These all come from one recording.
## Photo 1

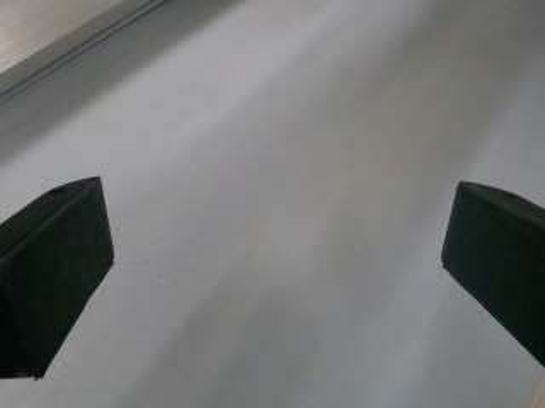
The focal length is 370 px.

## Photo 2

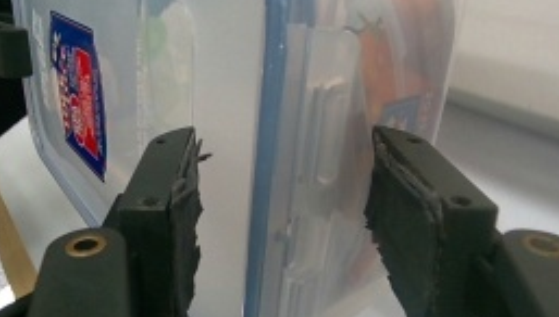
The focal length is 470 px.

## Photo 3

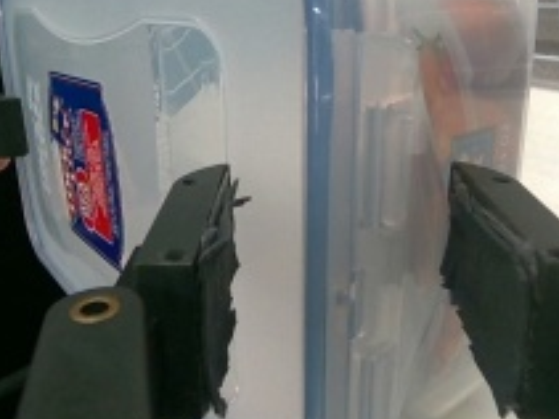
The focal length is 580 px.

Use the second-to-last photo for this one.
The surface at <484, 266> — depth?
Approximately 0.076 m.
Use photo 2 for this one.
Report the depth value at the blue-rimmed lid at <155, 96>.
Approximately 0.154 m.
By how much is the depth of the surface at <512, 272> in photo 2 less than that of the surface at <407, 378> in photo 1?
0.055 m.
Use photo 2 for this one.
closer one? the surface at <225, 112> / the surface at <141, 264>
The surface at <141, 264>.
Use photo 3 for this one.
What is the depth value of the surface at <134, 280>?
Approximately 0.072 m.
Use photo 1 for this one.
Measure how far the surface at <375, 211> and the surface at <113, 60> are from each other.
Approximately 0.174 m.
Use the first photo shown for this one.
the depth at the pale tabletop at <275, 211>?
Approximately 0.159 m.
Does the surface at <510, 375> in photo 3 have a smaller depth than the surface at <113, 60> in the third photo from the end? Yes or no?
Yes.
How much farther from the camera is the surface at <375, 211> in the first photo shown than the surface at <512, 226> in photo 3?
0.076 m.
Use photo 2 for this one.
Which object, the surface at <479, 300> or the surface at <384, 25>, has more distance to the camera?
The surface at <384, 25>.
